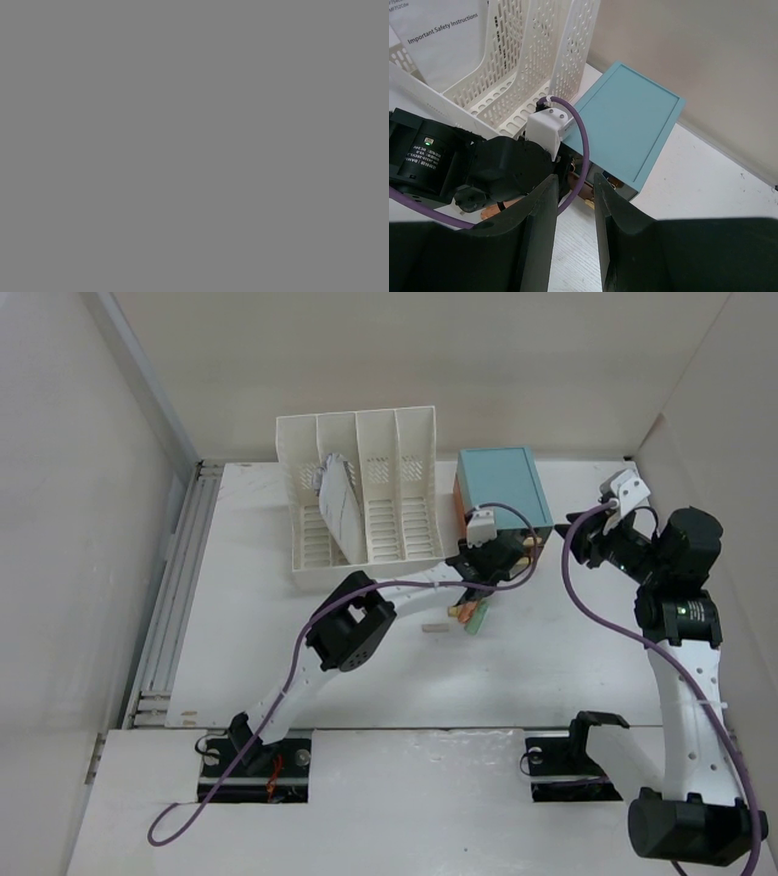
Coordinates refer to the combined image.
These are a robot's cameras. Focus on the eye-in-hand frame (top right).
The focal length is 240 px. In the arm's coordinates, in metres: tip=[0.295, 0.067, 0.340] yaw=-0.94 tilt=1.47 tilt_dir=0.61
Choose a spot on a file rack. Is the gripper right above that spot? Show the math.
File rack: at (529, 67)
Where the gripper would land: (544, 261)
Offset right in the picture ≈ -0.070 m
Offset up in the picture ≈ 0.348 m
Picture right, in the arm's axes = (cos(yaw), sin(yaw)) = (cos(-0.94), sin(-0.94)) = (0.590, -0.808)
Picture up, in the arm's axes = (-sin(yaw), cos(yaw)) = (0.808, 0.590)
Move = offset right × picture right + offset up × picture up = -0.070 × (0.590, -0.808) + 0.348 × (0.808, 0.590) = (0.240, 0.262) m
New position = tip + move = (0.295, 0.067) + (0.240, 0.262) = (0.535, 0.329) m
Distance to move = √(0.240² + 0.262²) = 0.355 m
Lined up (within 0.02 m)? 0.355 ≥ 0.02, so no
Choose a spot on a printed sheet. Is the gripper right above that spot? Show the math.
Printed sheet: at (443, 42)
Where the gripper would land: (544, 261)
Offset right in the picture ≈ -0.221 m
Offset up in the picture ≈ 0.333 m
Picture right, in the arm's axes = (cos(yaw), sin(yaw)) = (cos(-0.94), sin(-0.94)) = (0.590, -0.808)
Picture up, in the arm's axes = (-sin(yaw), cos(yaw)) = (0.808, 0.590)
Move = offset right × picture right + offset up × picture up = -0.221 × (0.590, -0.808) + 0.333 × (0.808, 0.590) = (0.139, 0.375) m
New position = tip + move = (0.295, 0.067) + (0.139, 0.375) = (0.434, 0.442) m
Distance to move = √(0.139² + 0.375²) = 0.400 m
Lined up (within 0.02 m)? 0.400 ≥ 0.02, so no
